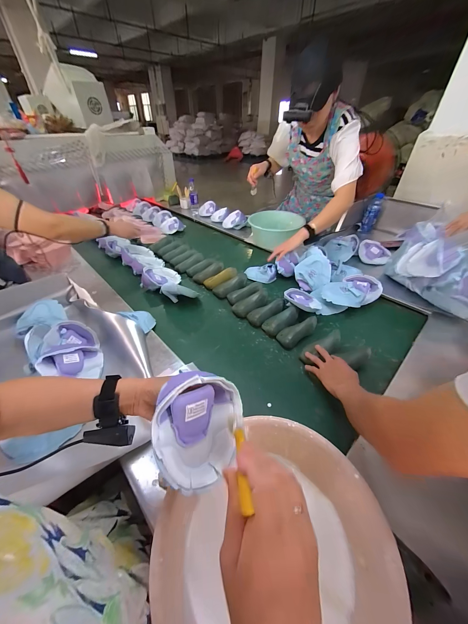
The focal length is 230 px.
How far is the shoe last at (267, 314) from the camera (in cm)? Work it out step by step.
Edge pixels: (248, 322), (284, 301)
Physical span ~ 15.7 cm
Apparent span = sqrt((284 - 248)**2 + (322 - 301)**2) = 42 px
Depth = focal length * physical span / apparent span = 230 * 15.7 / 42 = 86.0 cm
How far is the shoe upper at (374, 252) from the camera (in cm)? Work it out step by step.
Edge pixels: (357, 252), (390, 252)
Physical span ~ 16.8 cm
Apparent span = 390 - 357 = 33 px
Depth = focal length * physical span / apparent span = 230 * 16.8 / 33 = 117.1 cm
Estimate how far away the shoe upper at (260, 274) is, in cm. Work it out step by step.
Edge pixels: (247, 277), (277, 271)
Physical span ~ 14.2 cm
Apparent span = sqrt((277 - 247)**2 + (277 - 271)**2) = 31 px
Depth = focal length * physical span / apparent span = 230 * 14.2 / 31 = 105.4 cm
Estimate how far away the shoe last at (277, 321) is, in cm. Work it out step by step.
Edge pixels: (264, 332), (299, 310)
Physical span ~ 14.9 cm
Apparent span = sqrt((299 - 264)**2 + (332 - 310)**2) = 41 px
Depth = focal length * physical span / apparent span = 230 * 14.9 / 41 = 83.6 cm
